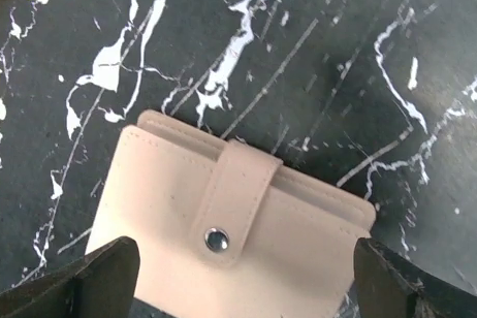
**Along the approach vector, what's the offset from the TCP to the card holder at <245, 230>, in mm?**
roughly 14 millimeters

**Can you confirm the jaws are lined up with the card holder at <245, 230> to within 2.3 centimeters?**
yes

